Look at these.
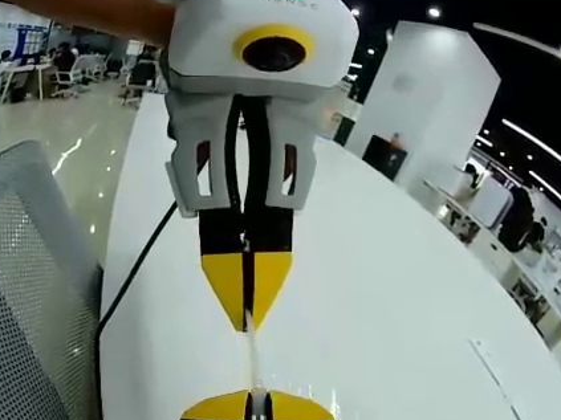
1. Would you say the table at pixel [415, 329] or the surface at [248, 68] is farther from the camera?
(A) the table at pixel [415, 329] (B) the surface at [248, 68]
A
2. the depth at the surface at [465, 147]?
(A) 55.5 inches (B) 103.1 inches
B
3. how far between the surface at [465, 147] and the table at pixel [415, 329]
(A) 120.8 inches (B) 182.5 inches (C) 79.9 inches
A
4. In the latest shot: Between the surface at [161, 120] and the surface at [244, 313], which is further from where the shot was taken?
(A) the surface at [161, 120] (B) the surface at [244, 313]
A
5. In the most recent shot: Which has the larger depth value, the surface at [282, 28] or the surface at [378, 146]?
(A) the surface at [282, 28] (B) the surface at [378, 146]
B
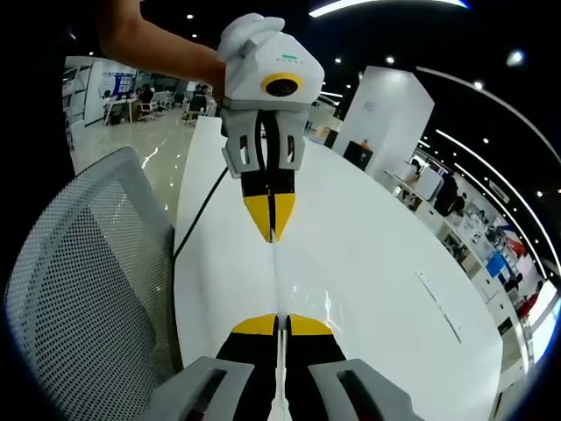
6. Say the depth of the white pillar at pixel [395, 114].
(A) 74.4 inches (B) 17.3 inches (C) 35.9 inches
A
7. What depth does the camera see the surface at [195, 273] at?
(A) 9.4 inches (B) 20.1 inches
A
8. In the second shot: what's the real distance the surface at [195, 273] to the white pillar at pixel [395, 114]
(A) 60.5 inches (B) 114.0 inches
B
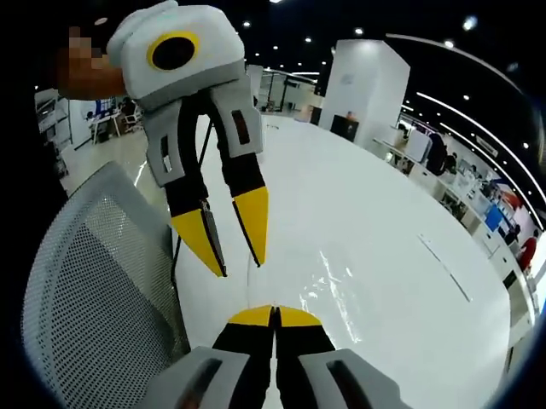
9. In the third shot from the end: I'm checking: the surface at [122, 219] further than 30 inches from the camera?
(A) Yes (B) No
B
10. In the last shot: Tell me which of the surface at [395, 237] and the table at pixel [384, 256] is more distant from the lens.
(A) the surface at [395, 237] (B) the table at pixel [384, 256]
A
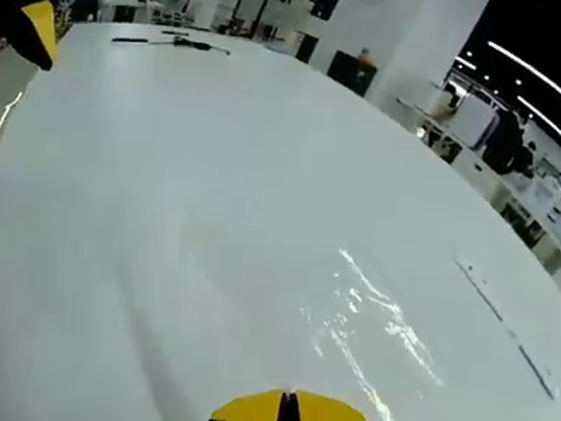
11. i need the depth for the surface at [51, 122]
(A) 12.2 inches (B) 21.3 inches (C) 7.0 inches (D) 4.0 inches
A
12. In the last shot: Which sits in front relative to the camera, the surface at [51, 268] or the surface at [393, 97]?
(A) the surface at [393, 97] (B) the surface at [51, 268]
B
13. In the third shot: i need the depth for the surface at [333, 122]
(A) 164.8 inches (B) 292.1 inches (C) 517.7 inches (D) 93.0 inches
D
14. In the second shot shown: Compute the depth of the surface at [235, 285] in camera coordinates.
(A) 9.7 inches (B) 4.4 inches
A
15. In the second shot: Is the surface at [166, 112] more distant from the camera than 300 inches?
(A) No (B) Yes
A
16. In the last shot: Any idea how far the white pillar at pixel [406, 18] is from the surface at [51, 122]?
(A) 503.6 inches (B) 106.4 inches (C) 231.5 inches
B
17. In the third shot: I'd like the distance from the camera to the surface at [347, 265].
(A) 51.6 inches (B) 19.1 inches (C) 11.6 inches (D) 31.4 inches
C
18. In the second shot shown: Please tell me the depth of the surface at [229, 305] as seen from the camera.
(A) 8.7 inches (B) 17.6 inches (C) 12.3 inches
A
